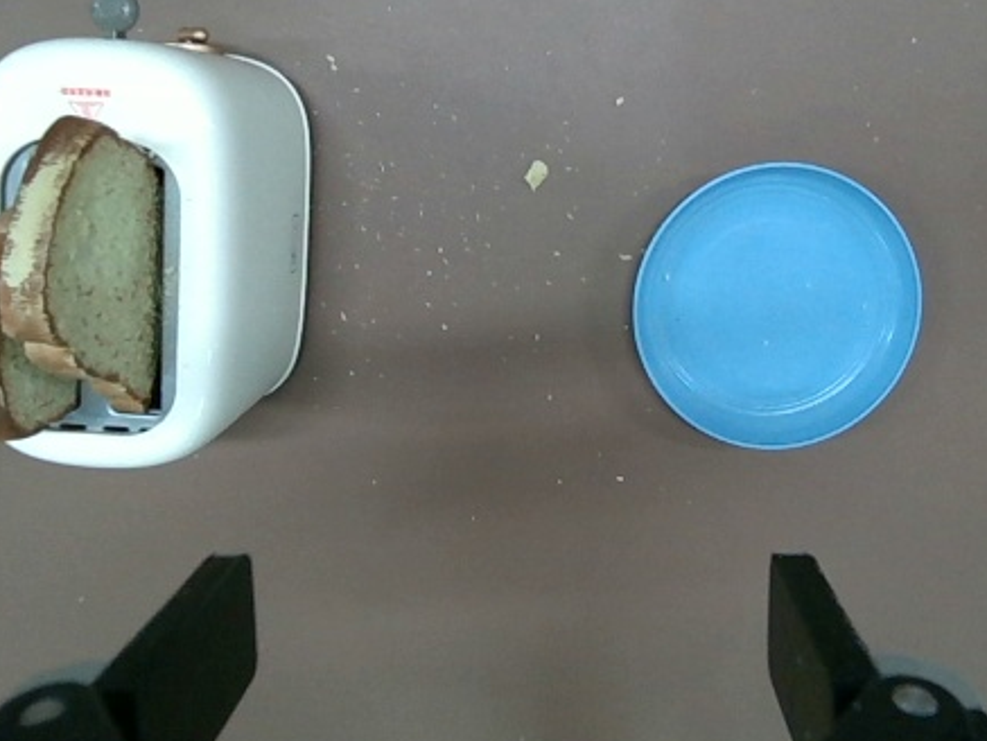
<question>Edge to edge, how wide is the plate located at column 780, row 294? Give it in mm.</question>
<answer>198</answer>
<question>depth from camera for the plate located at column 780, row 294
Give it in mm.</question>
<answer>613</answer>
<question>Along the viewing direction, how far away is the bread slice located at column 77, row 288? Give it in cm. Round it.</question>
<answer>38</answer>
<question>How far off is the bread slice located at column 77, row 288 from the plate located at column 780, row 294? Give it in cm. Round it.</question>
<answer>43</answer>
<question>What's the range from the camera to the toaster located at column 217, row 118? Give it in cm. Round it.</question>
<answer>45</answer>
